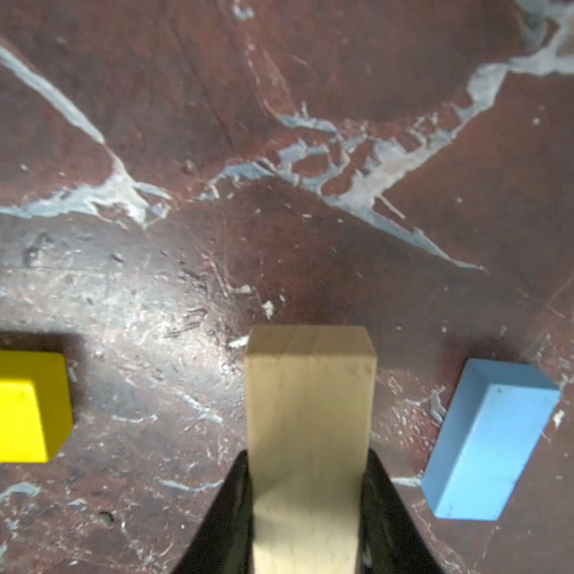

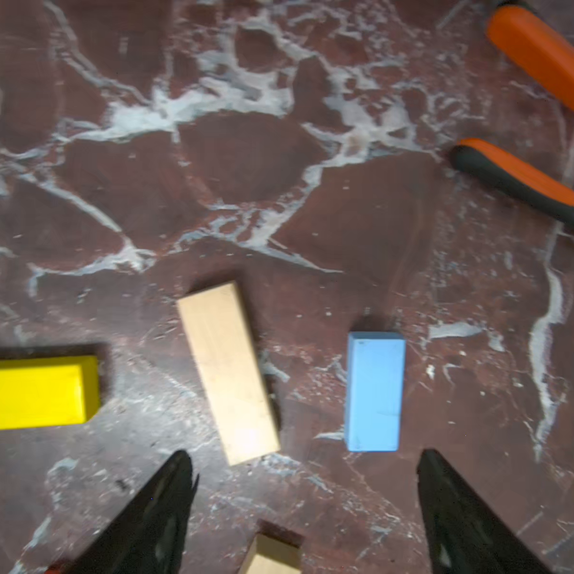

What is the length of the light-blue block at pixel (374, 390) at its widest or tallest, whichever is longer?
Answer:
Around 6.4 cm, longest side.
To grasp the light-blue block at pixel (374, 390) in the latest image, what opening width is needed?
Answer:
I'd put it at 3.1 cm.
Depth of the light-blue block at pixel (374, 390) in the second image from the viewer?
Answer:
Depth: 17.8 cm.
